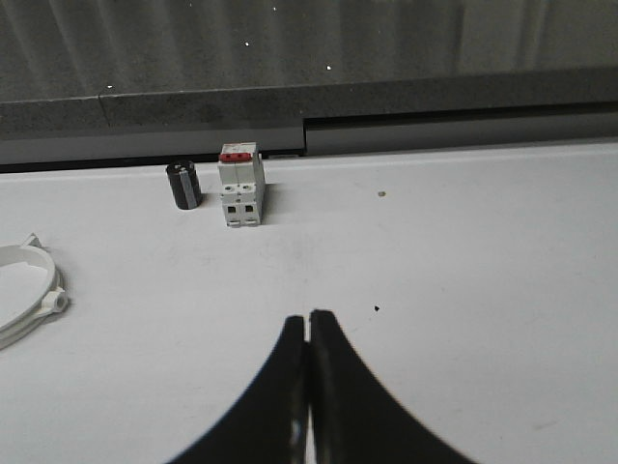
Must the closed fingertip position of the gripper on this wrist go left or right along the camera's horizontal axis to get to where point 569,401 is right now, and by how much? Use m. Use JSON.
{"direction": "right", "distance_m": 0.168}

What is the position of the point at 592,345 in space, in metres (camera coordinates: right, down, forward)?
(0.206, 0.090, 0.345)

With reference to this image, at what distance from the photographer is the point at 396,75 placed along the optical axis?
52.9 cm

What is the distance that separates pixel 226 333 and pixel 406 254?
0.176 meters

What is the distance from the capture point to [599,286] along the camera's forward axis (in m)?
0.389

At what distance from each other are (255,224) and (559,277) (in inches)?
11.09

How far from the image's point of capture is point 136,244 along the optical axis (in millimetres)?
482

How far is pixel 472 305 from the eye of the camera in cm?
38.3

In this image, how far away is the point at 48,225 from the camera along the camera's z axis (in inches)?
20.41

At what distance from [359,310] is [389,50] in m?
0.362

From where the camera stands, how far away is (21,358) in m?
0.376

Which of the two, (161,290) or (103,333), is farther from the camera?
(161,290)

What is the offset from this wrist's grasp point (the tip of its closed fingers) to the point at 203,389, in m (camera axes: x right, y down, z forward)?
(-0.076, 0.088, 0.224)

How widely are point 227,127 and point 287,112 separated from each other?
0.261 feet

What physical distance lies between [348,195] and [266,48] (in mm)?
259

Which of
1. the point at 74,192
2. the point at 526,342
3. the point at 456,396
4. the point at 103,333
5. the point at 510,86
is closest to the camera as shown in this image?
the point at 456,396

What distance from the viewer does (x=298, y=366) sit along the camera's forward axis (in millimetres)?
87

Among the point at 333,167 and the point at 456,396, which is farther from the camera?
the point at 333,167

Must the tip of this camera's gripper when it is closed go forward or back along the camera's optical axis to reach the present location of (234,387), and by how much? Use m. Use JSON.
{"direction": "forward", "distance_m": 0.224}

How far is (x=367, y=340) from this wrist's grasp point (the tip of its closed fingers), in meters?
0.256

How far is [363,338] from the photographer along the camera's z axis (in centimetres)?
36.4

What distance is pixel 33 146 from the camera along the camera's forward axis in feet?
1.981

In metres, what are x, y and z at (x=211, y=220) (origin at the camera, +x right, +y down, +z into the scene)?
(-0.099, 0.000, 0.502)

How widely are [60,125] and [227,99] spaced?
0.206m

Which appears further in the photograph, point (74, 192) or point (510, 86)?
point (74, 192)

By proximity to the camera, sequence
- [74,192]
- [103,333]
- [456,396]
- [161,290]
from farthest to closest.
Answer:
[74,192], [161,290], [103,333], [456,396]

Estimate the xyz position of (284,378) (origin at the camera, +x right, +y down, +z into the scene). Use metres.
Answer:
(-0.004, 0.027, 0.083)
